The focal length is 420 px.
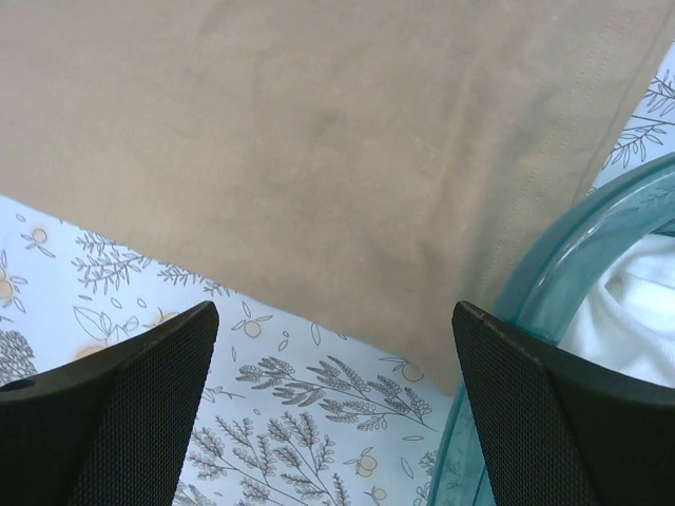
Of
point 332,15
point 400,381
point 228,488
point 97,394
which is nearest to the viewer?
point 97,394

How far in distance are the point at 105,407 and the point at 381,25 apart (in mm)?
192

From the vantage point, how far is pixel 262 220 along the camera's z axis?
216 millimetres

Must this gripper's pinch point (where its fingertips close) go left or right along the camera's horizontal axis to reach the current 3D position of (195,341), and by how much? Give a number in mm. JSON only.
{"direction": "left", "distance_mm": 42}

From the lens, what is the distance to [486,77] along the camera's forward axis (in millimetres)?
193

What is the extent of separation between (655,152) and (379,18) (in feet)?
0.471

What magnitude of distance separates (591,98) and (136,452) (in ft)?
0.731

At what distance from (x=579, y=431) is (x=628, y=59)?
0.189 meters

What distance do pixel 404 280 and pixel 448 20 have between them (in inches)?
4.94

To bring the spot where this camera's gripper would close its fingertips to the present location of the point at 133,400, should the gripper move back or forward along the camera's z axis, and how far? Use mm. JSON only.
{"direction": "back", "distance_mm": 61}

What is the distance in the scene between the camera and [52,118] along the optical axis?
0.718 feet

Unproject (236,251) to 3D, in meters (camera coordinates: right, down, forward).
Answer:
(-0.054, -0.003, 0.219)

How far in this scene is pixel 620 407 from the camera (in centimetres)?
6.0

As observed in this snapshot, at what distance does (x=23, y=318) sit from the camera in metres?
0.240

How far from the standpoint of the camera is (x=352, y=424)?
8.99 inches

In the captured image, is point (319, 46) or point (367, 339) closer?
point (319, 46)

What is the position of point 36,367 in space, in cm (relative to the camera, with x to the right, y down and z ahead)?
(-18.0, 6.6, 24.5)

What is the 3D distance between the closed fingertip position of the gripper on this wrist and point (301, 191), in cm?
8.3

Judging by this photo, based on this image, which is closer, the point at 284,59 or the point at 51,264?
the point at 284,59

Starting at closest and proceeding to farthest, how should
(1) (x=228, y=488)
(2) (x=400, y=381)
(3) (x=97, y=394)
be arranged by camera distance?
(3) (x=97, y=394) < (2) (x=400, y=381) < (1) (x=228, y=488)

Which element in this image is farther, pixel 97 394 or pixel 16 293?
pixel 16 293

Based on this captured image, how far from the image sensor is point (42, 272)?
23.4 cm

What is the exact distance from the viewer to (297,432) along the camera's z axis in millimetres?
233

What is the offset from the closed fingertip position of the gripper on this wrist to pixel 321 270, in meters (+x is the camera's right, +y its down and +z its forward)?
(-0.007, -0.013, 0.067)

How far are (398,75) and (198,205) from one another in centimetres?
12.0

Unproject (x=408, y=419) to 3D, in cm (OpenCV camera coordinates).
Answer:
(3.8, 8.8, 22.4)

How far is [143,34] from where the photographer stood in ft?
0.678
